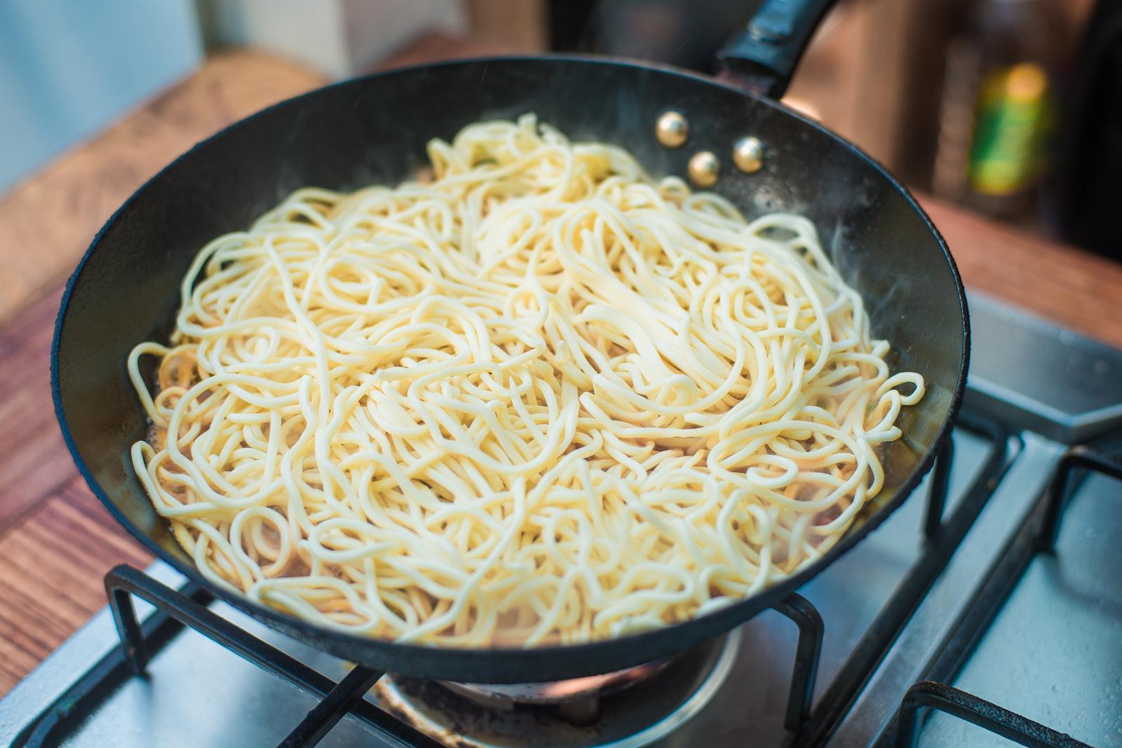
Please estimate the real-world length of the wok rim seen at <542, 653>, taking its longest visible dimension.
=> 29.0 centimetres
How far away does the wok rim seen at <542, 653> sit from the point where this was shot?
=> 53.5 centimetres
